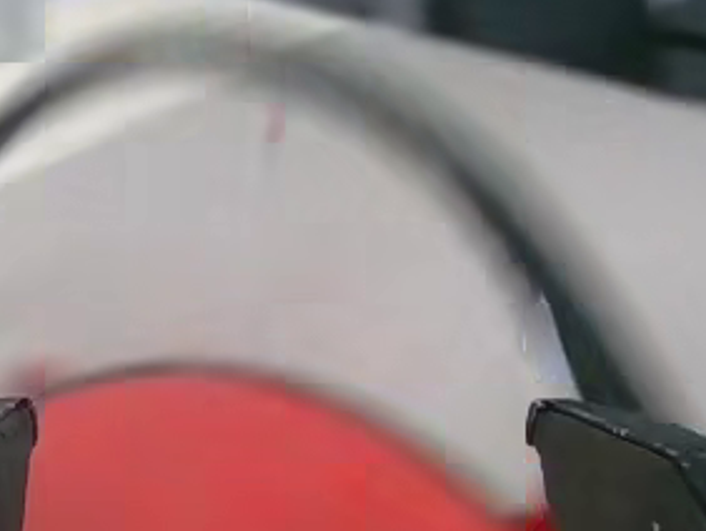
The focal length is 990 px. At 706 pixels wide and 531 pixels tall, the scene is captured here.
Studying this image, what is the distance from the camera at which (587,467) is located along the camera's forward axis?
9.6 centimetres

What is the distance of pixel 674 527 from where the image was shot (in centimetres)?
7.8

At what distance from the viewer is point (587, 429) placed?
0.097 meters

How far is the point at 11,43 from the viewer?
636 mm

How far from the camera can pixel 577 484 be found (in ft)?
0.324

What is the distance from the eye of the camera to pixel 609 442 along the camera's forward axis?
91mm
